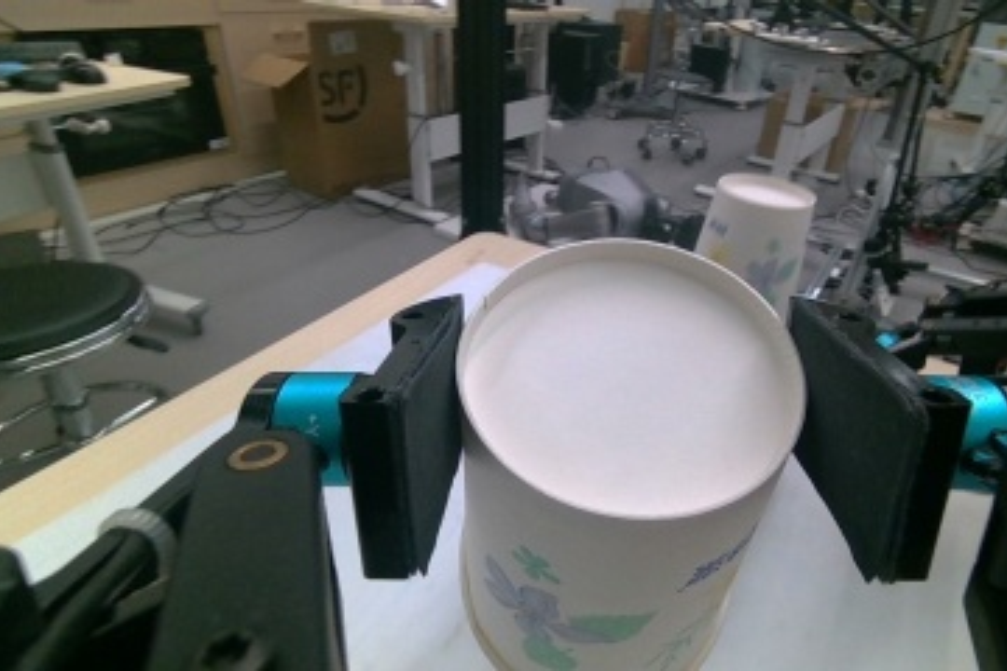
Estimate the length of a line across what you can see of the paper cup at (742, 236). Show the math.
True span ≈ 5.6 cm
Edge pixels: (705, 225), (804, 256)
Apparent span = √((804 − 705)² + (256 − 225)²) = 104 px
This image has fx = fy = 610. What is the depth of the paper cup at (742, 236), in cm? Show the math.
Depth = focal length × true span ÷ apparent span = 610 × 5.6 ÷ 104 = 32.8 cm
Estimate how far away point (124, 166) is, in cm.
217.0
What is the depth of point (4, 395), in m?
1.34
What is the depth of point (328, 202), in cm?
242.3
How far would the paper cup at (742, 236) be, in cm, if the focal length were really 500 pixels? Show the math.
Depth = focal length × true span ÷ apparent span = 500 × 5.6 ÷ 104 = 26.9 cm
